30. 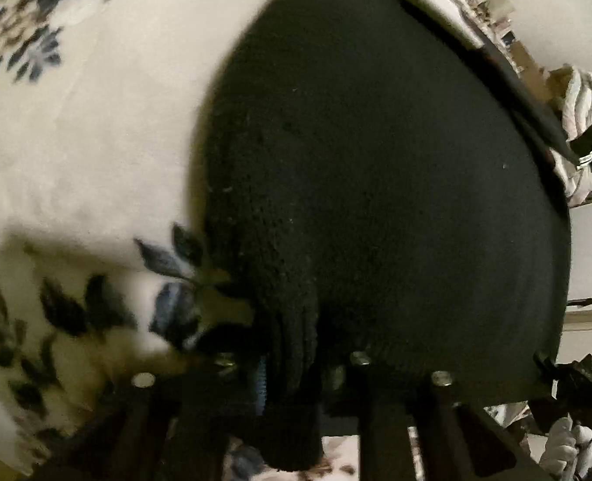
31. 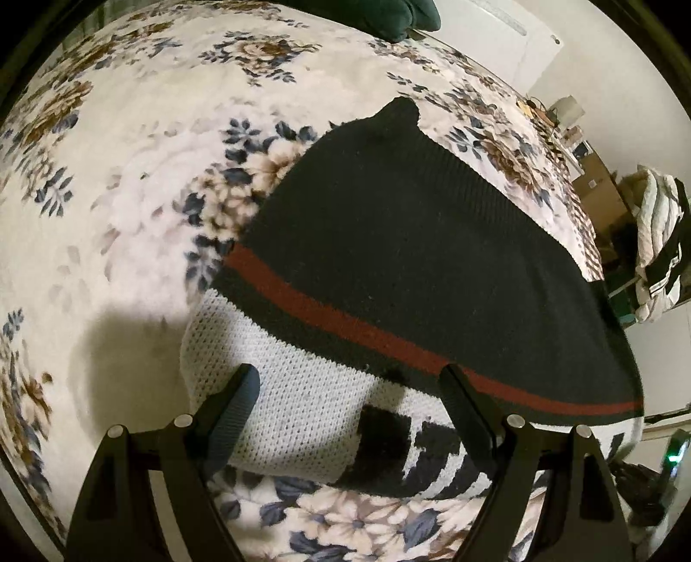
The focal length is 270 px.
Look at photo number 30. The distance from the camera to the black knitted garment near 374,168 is one hundred seventeen millimetres.
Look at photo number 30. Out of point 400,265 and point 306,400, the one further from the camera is point 400,265.
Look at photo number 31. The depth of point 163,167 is one hundred seventy millimetres.
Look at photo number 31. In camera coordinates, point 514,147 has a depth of four hundred thirteen millimetres.
